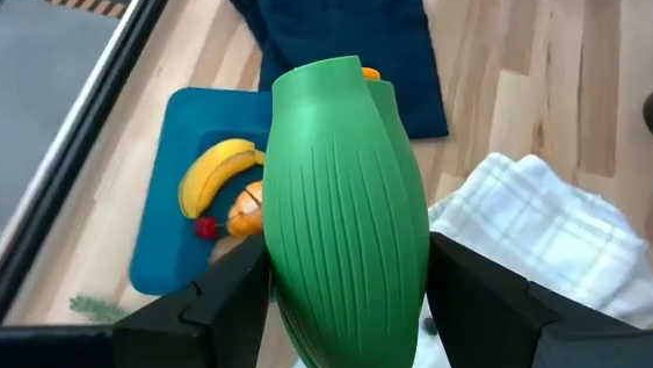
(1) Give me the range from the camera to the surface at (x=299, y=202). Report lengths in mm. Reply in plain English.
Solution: Looking through the camera, the surface at (x=299, y=202) is about 85 mm away.
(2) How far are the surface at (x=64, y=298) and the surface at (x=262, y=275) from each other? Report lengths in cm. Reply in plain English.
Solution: A straight line from the surface at (x=64, y=298) to the surface at (x=262, y=275) would be 35.4 cm long.
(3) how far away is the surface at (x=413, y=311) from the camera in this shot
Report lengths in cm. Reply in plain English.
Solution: Relative to the camera, the surface at (x=413, y=311) sits at a depth of 9.0 cm.
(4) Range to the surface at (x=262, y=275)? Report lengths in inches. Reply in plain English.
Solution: The z-distance from the camera to the surface at (x=262, y=275) is 3.5 in.
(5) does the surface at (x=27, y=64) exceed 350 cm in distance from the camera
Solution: no
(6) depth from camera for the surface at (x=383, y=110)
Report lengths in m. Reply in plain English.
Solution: The distance from the camera to the surface at (x=383, y=110) is 0.090 m.
